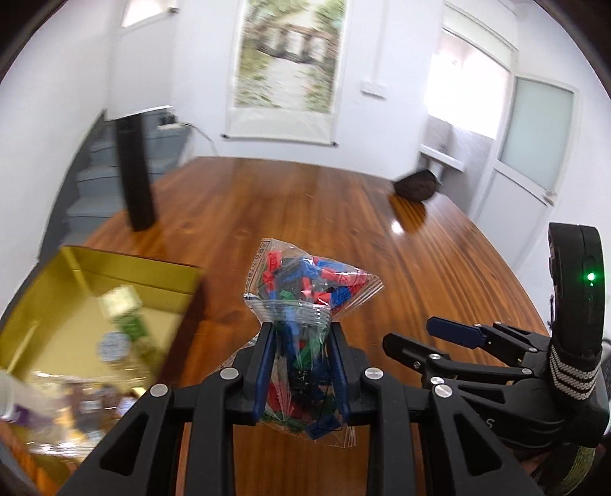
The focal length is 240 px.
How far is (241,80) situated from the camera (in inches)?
45.23

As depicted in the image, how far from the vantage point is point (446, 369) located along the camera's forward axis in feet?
0.34

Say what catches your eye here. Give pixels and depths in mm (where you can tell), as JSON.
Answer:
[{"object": "table", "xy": [267, 198], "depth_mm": 497}, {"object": "gold box", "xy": [96, 305]}]

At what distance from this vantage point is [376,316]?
11.08 inches

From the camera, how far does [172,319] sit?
0.782 feet

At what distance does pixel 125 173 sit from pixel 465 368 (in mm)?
471

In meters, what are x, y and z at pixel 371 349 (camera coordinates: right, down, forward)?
(0.080, 0.092, 0.245)

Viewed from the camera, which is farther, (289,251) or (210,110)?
(210,110)

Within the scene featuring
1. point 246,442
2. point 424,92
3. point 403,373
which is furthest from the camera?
point 424,92

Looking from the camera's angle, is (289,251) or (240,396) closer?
(240,396)

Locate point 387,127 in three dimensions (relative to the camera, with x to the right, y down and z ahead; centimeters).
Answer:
(61.5, -98.5, 136.2)

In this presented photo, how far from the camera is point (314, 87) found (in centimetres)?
120.3

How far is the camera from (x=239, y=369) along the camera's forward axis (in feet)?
0.27

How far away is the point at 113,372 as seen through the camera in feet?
0.52

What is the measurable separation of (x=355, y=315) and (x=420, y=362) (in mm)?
158

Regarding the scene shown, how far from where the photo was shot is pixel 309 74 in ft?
3.73

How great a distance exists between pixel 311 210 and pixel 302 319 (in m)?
0.40

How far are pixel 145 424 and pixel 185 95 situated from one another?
1868 mm
